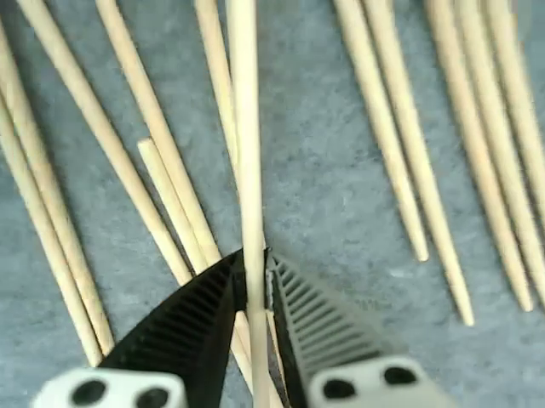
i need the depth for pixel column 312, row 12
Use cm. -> 10.4cm
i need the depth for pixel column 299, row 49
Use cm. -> 10.9cm
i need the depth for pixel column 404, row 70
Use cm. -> 11.1cm
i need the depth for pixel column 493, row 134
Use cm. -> 12.0cm
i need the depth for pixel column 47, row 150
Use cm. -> 12.4cm
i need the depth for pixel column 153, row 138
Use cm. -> 11.8cm
